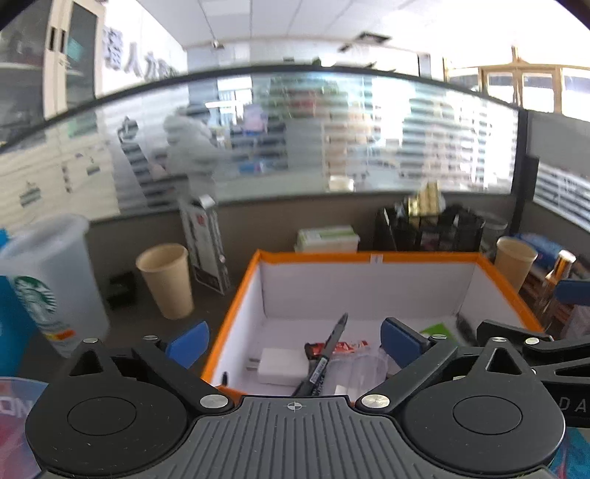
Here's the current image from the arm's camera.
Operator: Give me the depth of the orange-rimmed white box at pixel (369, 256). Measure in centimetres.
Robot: about 31.1 cm
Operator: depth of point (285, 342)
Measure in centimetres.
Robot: about 32.9 cm
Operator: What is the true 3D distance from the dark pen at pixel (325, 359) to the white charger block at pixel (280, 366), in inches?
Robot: about 1.8 in
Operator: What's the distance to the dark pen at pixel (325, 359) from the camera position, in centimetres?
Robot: about 25.9 cm
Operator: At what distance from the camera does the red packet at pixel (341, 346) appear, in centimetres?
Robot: about 28.7 cm
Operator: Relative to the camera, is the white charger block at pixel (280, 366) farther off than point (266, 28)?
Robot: no
